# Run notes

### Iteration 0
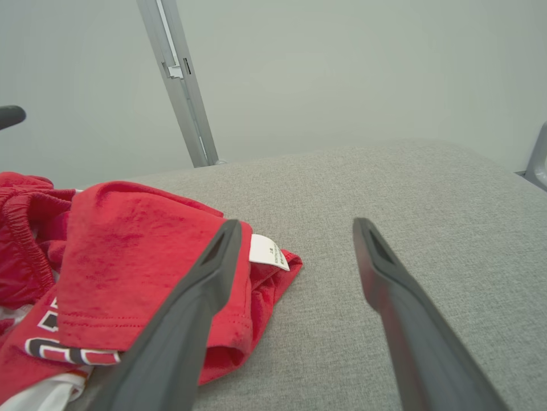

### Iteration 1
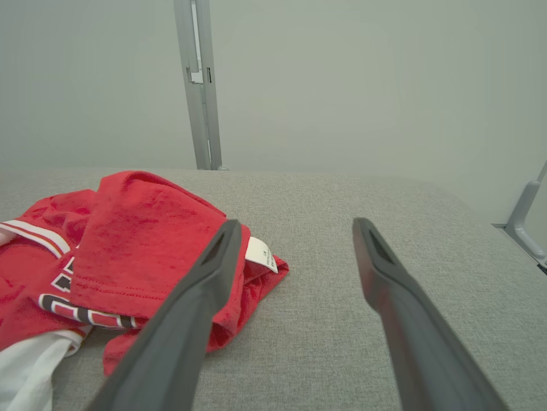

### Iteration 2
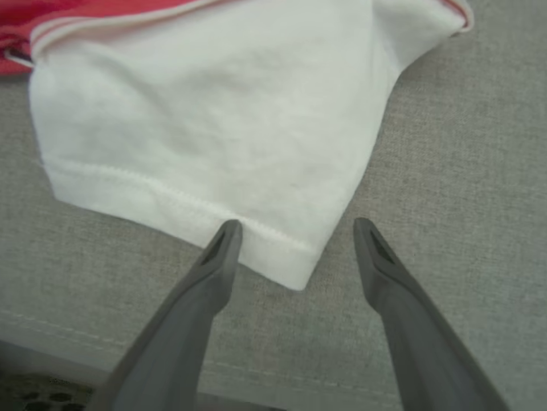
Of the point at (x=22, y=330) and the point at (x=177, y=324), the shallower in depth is the point at (x=177, y=324).
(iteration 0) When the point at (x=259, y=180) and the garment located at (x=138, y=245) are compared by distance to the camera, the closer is the garment located at (x=138, y=245).
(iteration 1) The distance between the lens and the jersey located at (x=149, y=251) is 0.209 meters.
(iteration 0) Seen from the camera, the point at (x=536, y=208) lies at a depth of 0.268 meters.
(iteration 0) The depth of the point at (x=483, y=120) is 0.729 meters.
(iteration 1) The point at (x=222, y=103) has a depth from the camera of 0.687 meters.
